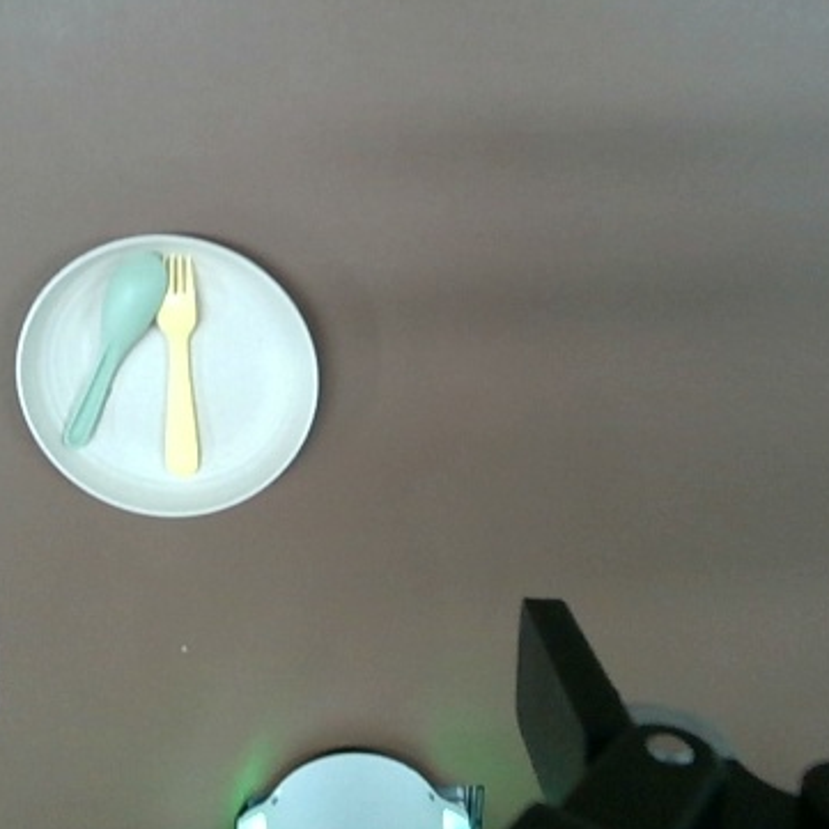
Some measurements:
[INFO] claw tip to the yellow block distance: yellow block not found
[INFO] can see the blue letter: false
